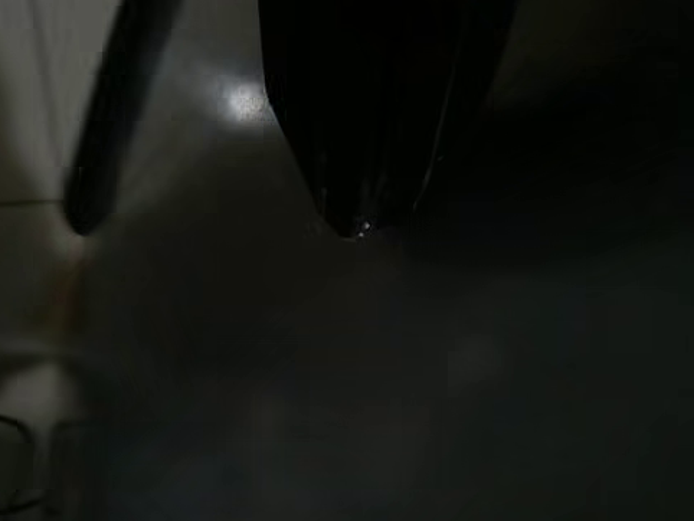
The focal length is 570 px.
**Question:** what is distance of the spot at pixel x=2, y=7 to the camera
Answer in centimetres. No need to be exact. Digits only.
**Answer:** 62

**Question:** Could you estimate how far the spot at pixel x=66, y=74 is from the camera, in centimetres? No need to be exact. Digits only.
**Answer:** 67

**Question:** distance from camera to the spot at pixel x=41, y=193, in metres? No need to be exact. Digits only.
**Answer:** 0.75

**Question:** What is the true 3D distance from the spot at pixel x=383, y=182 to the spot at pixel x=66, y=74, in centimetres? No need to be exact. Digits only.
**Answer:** 71

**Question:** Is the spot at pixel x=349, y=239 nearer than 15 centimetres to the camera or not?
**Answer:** Yes

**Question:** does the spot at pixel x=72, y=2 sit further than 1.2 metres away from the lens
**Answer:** No

